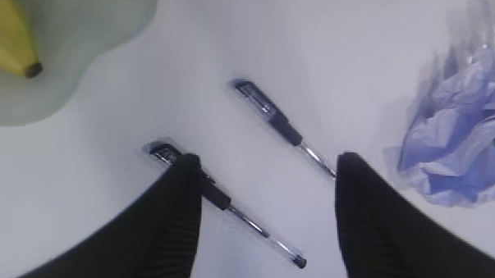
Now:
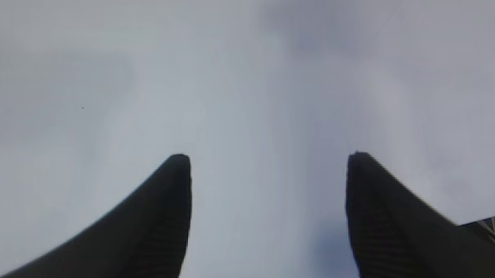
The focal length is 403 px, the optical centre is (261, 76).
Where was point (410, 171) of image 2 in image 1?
out of view
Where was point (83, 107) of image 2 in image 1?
out of view
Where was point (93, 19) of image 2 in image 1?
out of view
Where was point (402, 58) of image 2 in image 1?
out of view
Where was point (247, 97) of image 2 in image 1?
out of view
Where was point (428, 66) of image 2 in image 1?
out of view
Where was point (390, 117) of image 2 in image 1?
out of view
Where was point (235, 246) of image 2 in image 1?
out of view
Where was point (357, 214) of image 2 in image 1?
on the gripper
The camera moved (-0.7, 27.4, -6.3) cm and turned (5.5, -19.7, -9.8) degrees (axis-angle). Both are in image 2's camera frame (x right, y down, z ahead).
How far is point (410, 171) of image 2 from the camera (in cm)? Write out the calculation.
In image 1: out of view, so can't triangulate
Depth: about 32.5 cm
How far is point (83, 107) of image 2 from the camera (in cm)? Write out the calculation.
In image 1: out of view, so can't triangulate
Depth: about 30.9 cm
